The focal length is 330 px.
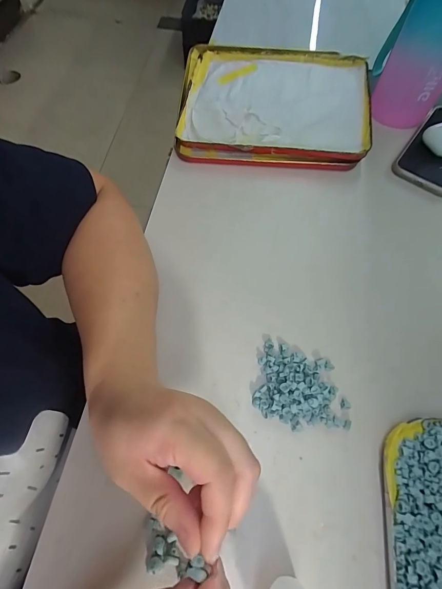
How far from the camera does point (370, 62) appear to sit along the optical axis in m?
0.488

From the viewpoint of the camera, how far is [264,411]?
0.946 feet

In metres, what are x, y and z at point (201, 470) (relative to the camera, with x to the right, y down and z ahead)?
(-0.010, 0.089, 0.166)

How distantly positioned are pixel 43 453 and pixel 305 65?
1.909 ft

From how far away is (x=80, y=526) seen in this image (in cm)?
25.8

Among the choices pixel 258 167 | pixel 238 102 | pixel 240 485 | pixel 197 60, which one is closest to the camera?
pixel 240 485

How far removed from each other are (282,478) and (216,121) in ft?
1.420

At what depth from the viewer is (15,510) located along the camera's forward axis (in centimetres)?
23.6

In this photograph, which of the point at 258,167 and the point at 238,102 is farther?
the point at 238,102

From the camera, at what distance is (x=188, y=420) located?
180mm

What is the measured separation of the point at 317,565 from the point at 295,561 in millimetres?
16

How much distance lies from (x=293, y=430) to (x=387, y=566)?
0.109 m

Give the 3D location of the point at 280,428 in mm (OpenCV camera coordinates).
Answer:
(52, 117, 286)

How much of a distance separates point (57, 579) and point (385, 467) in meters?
0.264

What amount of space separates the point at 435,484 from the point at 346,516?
7.2 centimetres

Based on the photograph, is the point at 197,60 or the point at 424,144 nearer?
the point at 424,144

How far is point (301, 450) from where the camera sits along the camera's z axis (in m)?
0.279

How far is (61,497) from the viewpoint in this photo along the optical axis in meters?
0.266

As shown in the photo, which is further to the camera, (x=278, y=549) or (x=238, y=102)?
(x=238, y=102)

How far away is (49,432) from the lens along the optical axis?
259mm

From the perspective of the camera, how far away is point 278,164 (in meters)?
0.416

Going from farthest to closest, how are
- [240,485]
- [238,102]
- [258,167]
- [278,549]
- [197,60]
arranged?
[197,60], [238,102], [258,167], [278,549], [240,485]

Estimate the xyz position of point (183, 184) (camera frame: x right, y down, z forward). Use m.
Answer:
(-0.048, -0.141, 0.420)
